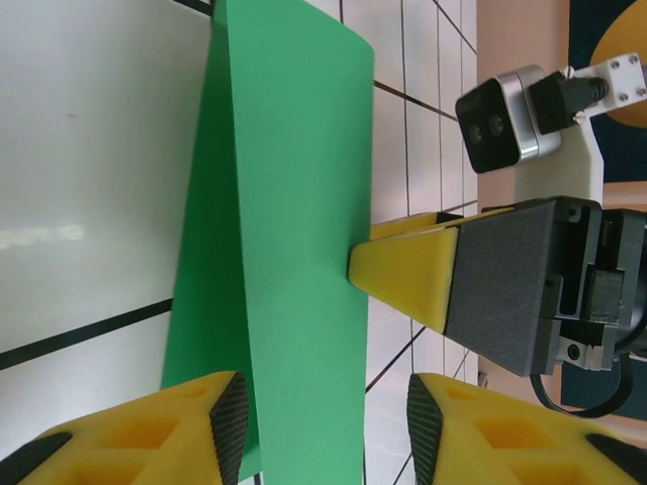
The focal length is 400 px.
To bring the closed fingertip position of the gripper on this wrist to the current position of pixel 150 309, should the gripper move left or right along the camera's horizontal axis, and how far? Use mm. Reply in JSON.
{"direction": "left", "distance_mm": 55}

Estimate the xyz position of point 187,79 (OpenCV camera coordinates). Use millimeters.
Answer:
(-45, -56, 134)

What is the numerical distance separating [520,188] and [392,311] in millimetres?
142

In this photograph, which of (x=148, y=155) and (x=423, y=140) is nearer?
(x=148, y=155)

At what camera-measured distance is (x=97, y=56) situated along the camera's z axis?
10.8 cm

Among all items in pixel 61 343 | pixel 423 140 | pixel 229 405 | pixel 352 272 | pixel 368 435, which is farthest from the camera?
pixel 423 140

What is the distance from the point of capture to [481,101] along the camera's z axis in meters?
0.19

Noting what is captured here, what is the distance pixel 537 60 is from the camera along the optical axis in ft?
1.86

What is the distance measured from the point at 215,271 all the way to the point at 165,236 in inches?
0.97

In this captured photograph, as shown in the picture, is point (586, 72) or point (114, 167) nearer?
point (114, 167)

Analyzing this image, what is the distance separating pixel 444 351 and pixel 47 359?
0.40 m

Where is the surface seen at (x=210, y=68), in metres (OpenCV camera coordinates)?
(-0.040, -0.063, 0.142)

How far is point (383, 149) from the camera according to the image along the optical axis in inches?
10.90

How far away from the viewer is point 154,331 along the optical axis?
0.13 meters

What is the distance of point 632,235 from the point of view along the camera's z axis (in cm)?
13.9

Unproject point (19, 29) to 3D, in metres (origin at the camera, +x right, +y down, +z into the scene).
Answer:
(-0.071, -0.051, 0.093)

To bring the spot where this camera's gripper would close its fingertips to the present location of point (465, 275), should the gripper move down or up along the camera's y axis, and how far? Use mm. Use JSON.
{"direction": "up", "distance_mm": 24}

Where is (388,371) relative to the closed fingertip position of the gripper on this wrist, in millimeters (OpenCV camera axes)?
(49, 60, 204)

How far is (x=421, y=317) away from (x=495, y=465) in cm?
7.9

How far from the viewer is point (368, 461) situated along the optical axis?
10.64 inches

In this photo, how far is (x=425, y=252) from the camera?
13.4 centimetres

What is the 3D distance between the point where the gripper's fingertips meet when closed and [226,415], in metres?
0.03

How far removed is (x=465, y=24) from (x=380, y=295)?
0.47 metres

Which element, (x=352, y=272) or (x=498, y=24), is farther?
(x=498, y=24)

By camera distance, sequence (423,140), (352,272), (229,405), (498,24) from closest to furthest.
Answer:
(229,405), (352,272), (423,140), (498,24)

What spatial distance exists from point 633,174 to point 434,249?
0.57 metres

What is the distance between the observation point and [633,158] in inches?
21.15
